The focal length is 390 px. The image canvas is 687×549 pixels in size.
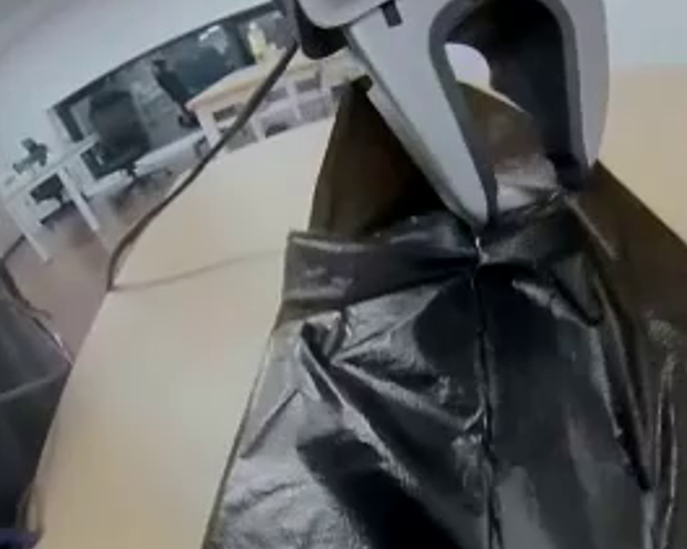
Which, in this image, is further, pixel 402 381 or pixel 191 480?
pixel 191 480

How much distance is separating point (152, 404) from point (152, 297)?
0.426 feet

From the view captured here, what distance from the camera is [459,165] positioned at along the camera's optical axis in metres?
0.159

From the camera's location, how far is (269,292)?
0.258 meters

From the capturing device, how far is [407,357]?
0.128 metres

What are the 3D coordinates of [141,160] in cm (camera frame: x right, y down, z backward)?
(-202.8, -116.2, -405.2)

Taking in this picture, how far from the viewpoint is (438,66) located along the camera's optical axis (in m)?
0.152

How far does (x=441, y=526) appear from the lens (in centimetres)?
8.8

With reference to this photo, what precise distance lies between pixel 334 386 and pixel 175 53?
4771 mm

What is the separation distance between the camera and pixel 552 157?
0.556ft

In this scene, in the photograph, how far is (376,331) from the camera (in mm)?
140

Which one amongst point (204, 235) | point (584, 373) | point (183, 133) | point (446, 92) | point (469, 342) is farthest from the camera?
point (183, 133)

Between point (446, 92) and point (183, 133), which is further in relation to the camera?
point (183, 133)

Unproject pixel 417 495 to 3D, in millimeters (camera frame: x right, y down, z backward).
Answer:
(18, 61, -97)

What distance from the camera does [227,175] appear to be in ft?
1.700

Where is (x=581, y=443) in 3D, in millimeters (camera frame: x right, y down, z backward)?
(65, 47, -88)

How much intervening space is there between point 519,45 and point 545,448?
0.184m

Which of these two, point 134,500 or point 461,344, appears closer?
point 461,344

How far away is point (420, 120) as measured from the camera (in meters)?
0.156

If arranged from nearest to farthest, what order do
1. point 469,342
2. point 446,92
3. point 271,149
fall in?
point 469,342
point 446,92
point 271,149

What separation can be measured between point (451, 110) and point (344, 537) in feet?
0.516
